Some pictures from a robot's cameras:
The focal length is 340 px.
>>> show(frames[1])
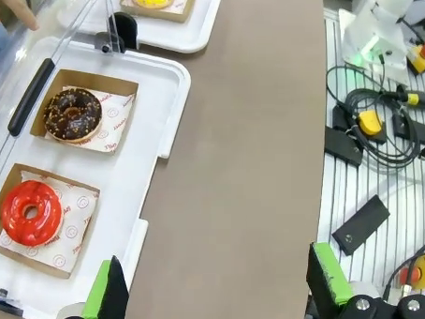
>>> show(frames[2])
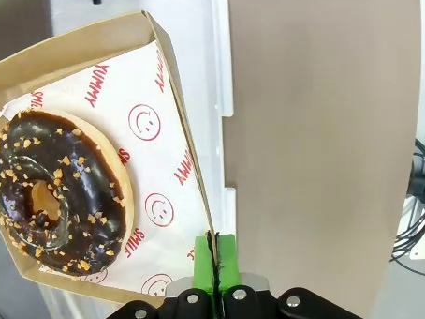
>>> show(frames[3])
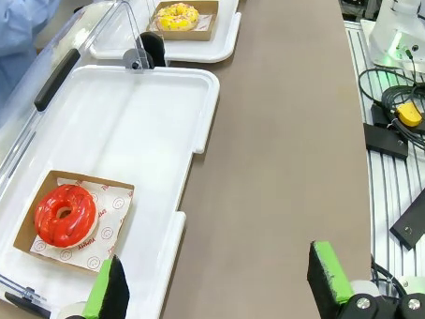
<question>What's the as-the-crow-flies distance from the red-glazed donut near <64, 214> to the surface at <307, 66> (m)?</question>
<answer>0.505 meters or so.</answer>
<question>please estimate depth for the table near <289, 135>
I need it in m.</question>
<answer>0.530 meters, roughly.</answer>
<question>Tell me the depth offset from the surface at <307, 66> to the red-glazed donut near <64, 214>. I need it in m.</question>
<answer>Just about -0.201 meters.</answer>
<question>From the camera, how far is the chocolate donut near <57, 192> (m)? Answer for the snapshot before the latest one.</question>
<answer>That's 0.142 meters.</answer>
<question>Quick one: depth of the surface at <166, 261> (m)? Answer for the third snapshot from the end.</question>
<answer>Somewhere near 0.452 meters.</answer>
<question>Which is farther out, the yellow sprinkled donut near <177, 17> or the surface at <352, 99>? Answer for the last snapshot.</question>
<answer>The yellow sprinkled donut near <177, 17>.</answer>
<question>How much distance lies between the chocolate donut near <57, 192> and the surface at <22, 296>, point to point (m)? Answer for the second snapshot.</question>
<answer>Close to 2.535 meters.</answer>
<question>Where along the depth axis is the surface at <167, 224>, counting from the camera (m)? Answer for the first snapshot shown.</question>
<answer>The depth is 0.475 meters.</answer>
